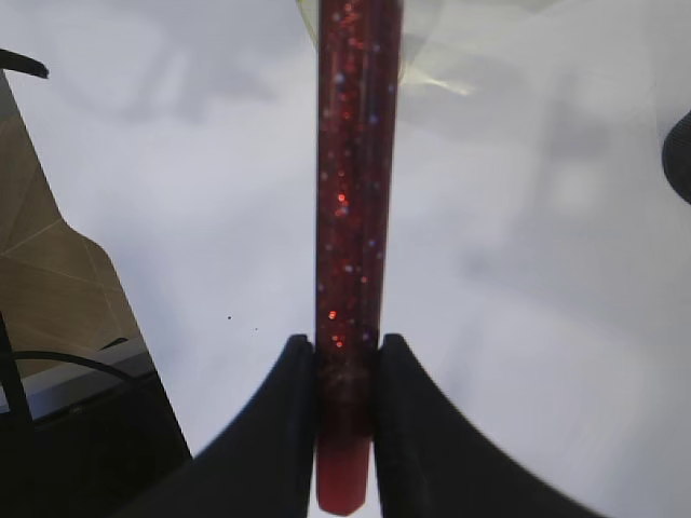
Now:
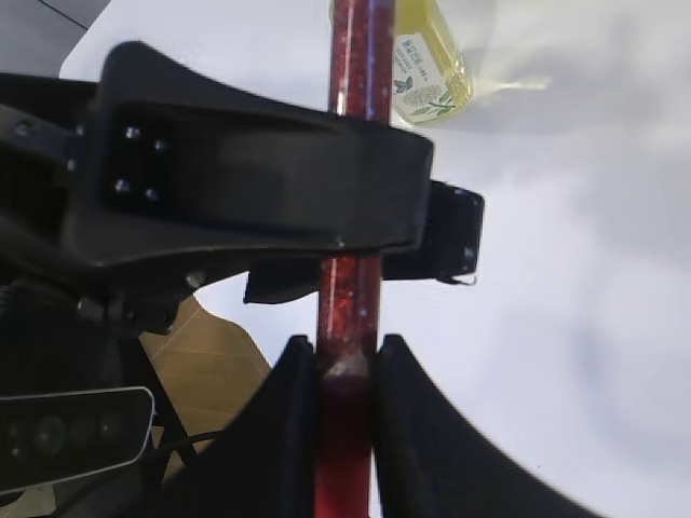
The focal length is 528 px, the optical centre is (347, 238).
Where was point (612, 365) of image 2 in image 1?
[457, 361]
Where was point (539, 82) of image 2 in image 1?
[464, 88]
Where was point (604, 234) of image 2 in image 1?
[481, 244]
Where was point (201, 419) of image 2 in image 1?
[32, 338]
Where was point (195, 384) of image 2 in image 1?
[34, 300]
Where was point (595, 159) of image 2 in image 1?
[493, 173]
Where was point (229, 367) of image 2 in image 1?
[77, 290]
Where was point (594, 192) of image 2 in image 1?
[483, 203]
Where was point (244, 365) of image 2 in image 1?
[95, 292]
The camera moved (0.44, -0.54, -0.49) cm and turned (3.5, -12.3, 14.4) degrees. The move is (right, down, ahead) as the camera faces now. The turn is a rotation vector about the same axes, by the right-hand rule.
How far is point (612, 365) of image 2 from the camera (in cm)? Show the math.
In image 1: (457, 361)
Lens distortion: small
Without the rotation = (457, 361) rotated by (-3.5, 12.3, -14.4) degrees = (620, 357)
Shift in x = 620 - 612 = 8 px, too small to triangulate
Estimated depth: about 34.8 cm
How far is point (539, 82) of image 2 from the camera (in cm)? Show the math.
In image 1: (464, 88)
Lens distortion: small
Without the rotation = (464, 88) rotated by (-3.5, 12.3, -14.4) degrees = (546, 73)
Shift in y = 73 - 82 = -9 px, too small to triangulate
Estimated depth: about 40.7 cm
